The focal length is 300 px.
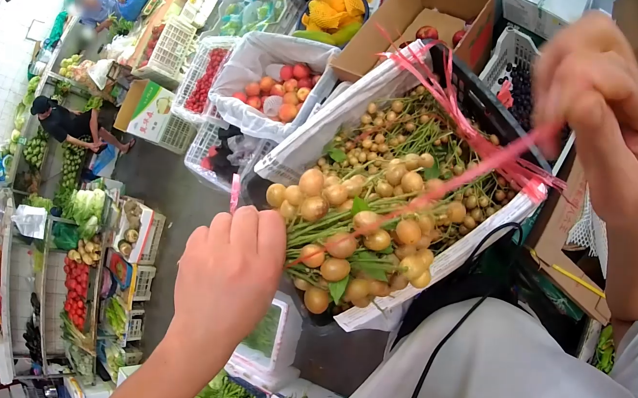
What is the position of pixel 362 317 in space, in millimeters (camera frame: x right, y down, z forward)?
(75, 194, 461)

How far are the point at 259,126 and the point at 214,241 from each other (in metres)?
0.79

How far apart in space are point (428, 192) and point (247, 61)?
1110mm

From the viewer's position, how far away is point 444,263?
1.345ft

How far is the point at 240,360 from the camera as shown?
1.51 metres

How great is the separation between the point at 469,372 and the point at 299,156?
474 mm

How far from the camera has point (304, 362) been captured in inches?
60.29

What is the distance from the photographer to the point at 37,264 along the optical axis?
1634 millimetres

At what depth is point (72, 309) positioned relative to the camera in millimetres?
1940

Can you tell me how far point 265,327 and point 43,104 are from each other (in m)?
2.85

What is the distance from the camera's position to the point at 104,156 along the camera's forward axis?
3121 millimetres

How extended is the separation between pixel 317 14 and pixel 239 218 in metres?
1.16

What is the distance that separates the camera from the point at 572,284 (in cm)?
58.3

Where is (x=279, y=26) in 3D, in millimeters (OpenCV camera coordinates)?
(-171, -830, 1238)

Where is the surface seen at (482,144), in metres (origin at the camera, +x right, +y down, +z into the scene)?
(0.289, -0.098, 0.462)

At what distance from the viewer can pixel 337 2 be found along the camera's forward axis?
1.05 m

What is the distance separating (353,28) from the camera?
3.608 ft
